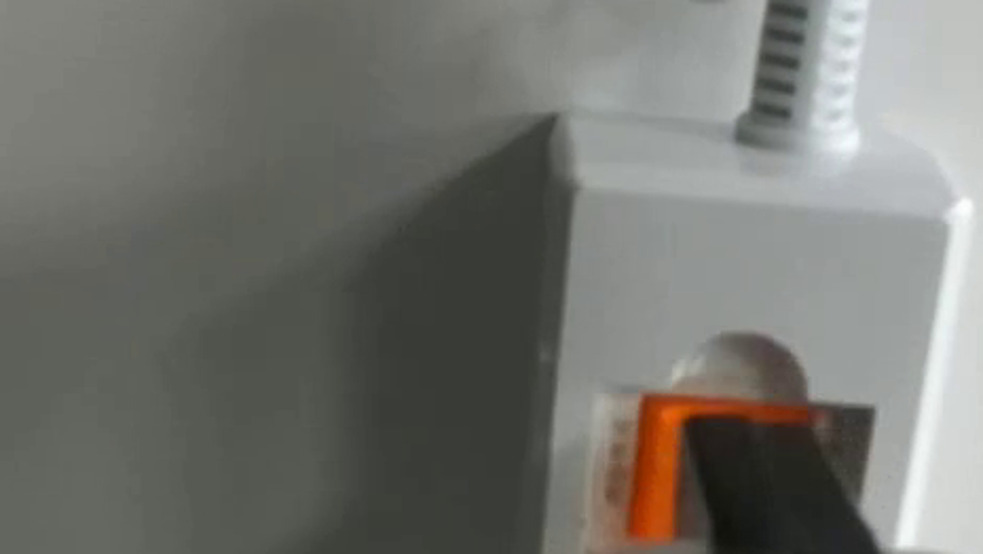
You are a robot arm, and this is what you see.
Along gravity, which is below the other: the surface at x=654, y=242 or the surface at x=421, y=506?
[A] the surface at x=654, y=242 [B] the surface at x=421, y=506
B
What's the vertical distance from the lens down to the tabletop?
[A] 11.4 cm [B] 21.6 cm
B
